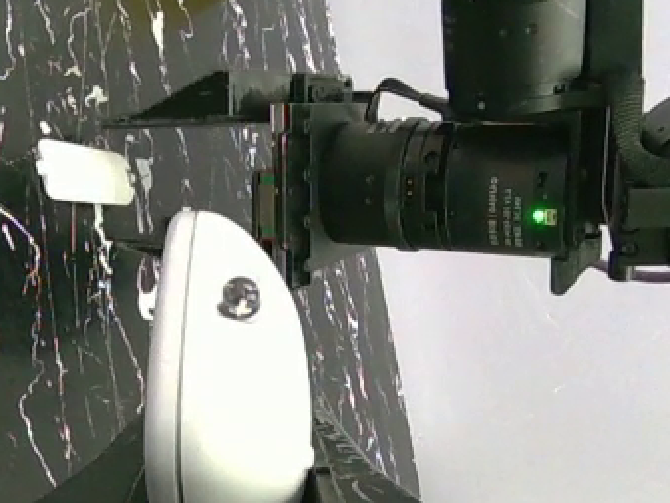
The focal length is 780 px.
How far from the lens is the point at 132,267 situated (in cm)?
38.8

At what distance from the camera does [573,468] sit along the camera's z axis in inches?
30.96

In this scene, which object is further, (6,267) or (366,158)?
(366,158)

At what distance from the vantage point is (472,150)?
0.325 metres

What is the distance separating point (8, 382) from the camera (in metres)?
0.286

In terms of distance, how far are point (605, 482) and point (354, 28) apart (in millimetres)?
567

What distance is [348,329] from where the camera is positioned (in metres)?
0.679

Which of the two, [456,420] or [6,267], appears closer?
[6,267]

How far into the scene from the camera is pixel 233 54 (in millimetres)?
583

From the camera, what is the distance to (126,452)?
106 mm

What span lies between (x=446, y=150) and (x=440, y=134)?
0.010 metres

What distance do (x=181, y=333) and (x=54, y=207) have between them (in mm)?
270

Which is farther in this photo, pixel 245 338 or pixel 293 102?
pixel 293 102

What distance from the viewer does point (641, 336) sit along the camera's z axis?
0.783 m

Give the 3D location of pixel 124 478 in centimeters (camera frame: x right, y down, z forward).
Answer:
(-2.7, 2.9, 9.6)

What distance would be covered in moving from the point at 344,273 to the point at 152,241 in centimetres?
34.1

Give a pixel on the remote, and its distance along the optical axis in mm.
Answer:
(225, 412), 91 mm

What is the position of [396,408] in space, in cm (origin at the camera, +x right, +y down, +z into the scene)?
(5.9, 15.4, 75.9)
